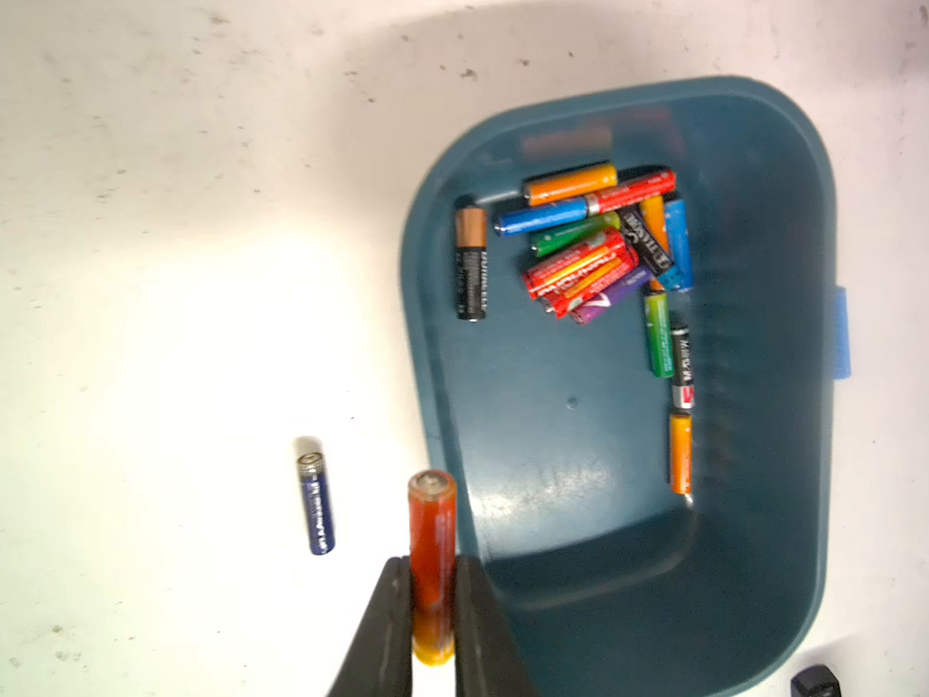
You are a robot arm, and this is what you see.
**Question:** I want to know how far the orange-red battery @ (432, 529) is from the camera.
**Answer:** Estimated at 3.2 inches.

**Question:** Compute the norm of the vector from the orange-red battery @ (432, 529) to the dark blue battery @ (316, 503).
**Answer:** Estimated: 5.3 inches.

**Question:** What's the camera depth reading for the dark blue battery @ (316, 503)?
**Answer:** The camera is 7.8 inches from the dark blue battery @ (316, 503).

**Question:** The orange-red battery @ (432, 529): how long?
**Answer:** Estimated 1.7 inches.

